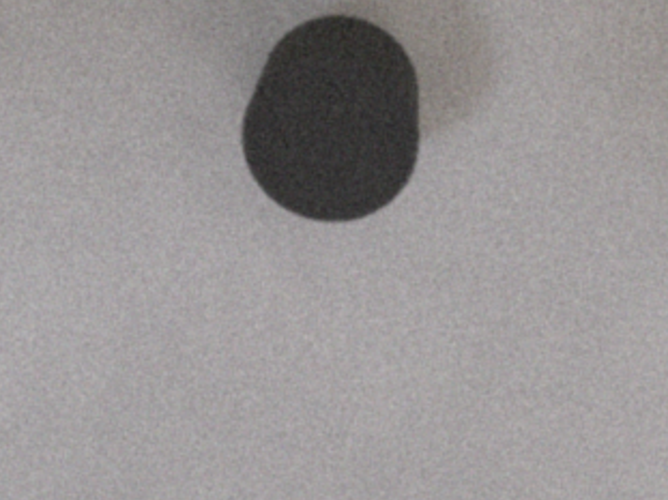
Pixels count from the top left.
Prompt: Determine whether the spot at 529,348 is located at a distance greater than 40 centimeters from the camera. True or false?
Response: false

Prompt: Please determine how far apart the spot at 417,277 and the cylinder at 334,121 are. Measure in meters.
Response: about 0.043 meters

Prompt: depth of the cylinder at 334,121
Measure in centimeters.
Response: about 16.7 centimeters

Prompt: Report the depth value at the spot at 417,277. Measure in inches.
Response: about 7.9 inches

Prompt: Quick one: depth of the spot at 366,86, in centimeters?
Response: about 16.5 centimeters

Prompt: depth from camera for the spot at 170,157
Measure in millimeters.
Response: about 196 millimeters

